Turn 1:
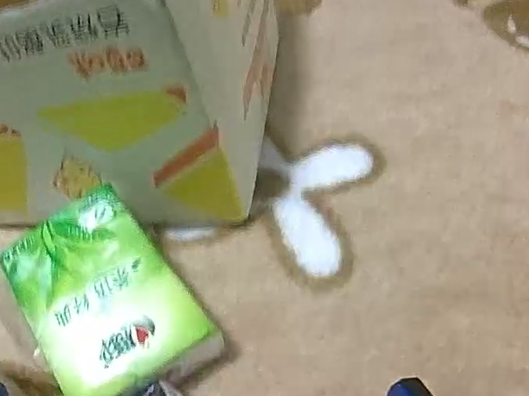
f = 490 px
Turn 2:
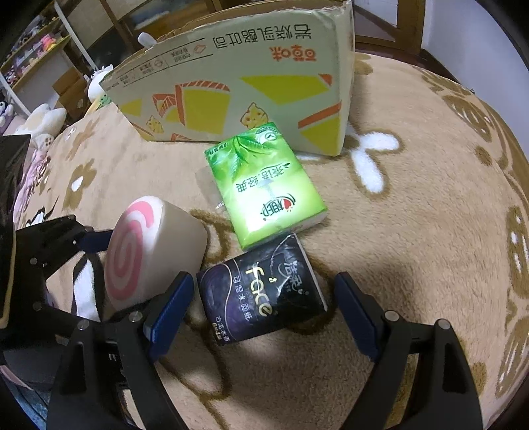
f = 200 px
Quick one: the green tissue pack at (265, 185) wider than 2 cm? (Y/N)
Y
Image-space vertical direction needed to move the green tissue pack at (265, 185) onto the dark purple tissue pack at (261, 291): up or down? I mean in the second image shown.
down
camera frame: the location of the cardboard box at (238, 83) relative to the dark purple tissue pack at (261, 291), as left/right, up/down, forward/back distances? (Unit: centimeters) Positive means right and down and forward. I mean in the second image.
-2, -12, 1
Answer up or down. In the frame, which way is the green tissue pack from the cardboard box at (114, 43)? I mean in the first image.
down
